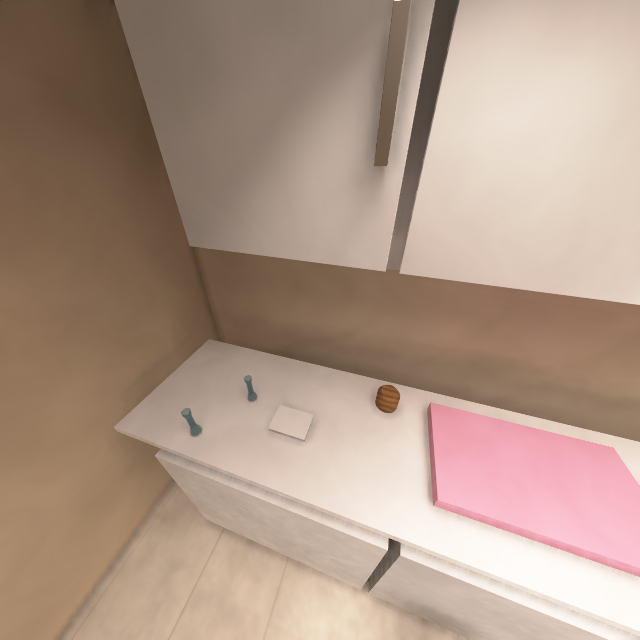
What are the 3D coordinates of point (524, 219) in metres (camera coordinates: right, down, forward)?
(0.474, -0.233, 0.551)

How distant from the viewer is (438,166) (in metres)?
0.545

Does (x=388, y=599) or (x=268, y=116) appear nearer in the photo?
(x=268, y=116)

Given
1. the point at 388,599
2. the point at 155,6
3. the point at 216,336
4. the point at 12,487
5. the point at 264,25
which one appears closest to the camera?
the point at 264,25

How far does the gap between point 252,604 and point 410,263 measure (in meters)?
1.884

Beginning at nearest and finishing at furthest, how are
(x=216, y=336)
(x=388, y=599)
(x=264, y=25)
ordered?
(x=264, y=25)
(x=388, y=599)
(x=216, y=336)

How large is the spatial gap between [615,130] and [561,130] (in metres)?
0.084

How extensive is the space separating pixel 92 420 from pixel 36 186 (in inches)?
39.60

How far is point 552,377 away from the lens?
1.276m

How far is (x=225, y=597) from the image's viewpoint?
1287 mm

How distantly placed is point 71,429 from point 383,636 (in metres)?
1.806

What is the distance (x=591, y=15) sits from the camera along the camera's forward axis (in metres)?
0.383

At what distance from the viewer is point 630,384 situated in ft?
3.848

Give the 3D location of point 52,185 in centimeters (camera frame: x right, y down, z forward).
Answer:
(-97.7, -49.1, 86.8)

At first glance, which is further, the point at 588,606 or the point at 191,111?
the point at 588,606

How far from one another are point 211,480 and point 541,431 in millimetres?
1441

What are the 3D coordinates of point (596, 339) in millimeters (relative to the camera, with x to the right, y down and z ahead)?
(1288, 91, 1107)

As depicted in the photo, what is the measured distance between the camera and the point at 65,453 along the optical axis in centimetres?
106.2

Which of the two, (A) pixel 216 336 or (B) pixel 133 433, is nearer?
(B) pixel 133 433

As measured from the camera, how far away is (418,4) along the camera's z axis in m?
0.428

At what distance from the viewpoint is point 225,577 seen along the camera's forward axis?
1347mm

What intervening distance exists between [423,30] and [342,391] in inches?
49.27

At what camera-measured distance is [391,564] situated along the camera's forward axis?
0.895 meters
